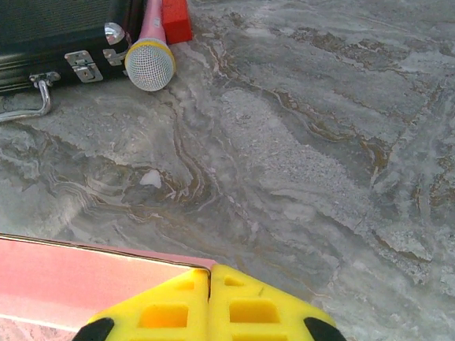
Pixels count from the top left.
Operator: Does a leftward nudge carry the black case @ 26,34 toward the centre or away from the centre of the image?
Robot: Away from the centre
Operator: Measuring sideways from the black case @ 26,34, which edge of the frame, left or right, could a ruler reach in the shortest distance?
Robot: Left
Operator: If the microphone @ 150,62 were slid left in the camera's view with the gripper held still, would the two get closer?
Robot: No
Operator: Would cropping away the right half of the photo leave the microphone @ 150,62 in it?
Robot: Yes
